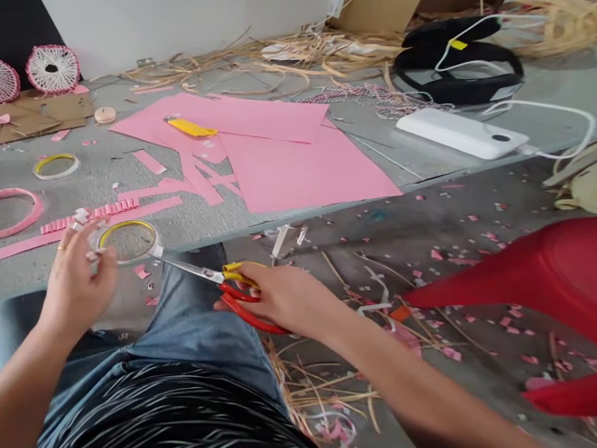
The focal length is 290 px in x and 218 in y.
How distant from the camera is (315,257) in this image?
1.349 metres

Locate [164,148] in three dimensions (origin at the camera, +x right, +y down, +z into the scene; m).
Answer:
(-0.239, -0.186, 0.486)

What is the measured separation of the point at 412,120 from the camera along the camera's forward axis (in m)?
0.579

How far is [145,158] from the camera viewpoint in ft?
1.523

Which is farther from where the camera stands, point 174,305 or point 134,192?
point 174,305

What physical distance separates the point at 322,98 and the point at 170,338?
27.07 inches

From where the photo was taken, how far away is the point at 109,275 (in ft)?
0.851

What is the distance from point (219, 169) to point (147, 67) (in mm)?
633

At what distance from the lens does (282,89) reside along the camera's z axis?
2.187 feet

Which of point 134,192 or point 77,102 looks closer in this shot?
point 134,192

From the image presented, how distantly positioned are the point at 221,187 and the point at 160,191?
0.100 m

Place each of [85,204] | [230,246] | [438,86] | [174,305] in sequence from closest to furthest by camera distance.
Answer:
1. [85,204]
2. [174,305]
3. [438,86]
4. [230,246]

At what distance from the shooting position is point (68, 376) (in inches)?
17.45

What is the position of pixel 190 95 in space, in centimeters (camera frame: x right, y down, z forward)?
(-24.4, -42.0, 62.8)

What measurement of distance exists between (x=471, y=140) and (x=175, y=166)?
462 mm

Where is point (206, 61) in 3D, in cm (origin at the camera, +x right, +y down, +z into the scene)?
(-24.1, -63.1, 74.7)

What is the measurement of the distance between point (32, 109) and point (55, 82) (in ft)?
0.416

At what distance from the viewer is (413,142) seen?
581mm

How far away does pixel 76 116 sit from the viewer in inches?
20.78

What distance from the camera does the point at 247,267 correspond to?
354 mm

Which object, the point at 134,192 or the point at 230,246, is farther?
the point at 230,246

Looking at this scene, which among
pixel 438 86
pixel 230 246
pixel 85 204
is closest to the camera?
pixel 85 204

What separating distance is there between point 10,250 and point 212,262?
385 millimetres
